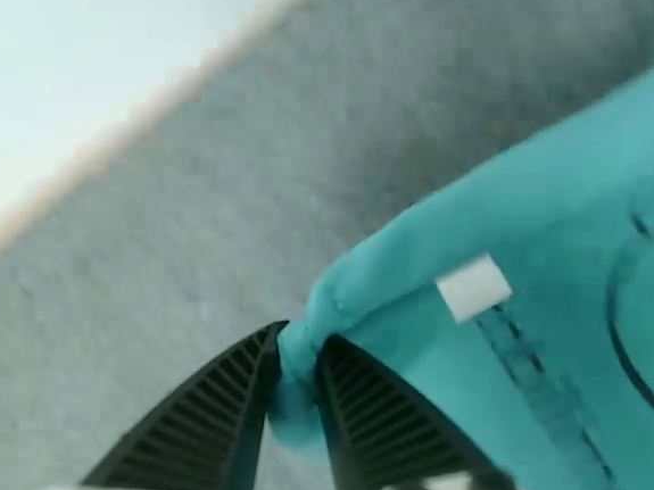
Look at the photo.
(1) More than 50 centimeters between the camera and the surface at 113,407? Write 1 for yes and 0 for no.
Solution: 0
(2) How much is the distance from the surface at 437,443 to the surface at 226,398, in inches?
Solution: 1.6 inches
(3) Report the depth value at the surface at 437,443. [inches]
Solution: 3.5 inches
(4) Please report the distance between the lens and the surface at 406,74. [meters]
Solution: 0.234 meters
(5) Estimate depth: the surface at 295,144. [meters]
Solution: 0.247 meters
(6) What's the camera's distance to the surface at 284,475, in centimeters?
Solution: 21.9 centimeters
